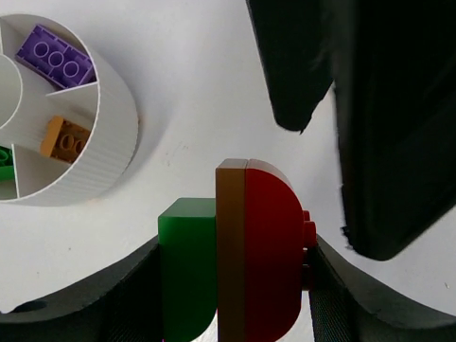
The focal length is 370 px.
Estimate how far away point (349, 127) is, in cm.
6.7
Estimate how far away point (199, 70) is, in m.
0.37
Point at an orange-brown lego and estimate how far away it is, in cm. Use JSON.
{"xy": [65, 138], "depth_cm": 29.2}
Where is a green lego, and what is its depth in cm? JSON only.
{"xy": [187, 225], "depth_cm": 12.3}
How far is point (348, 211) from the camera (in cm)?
8.2
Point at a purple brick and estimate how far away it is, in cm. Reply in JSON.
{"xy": [44, 53], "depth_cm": 29.8}
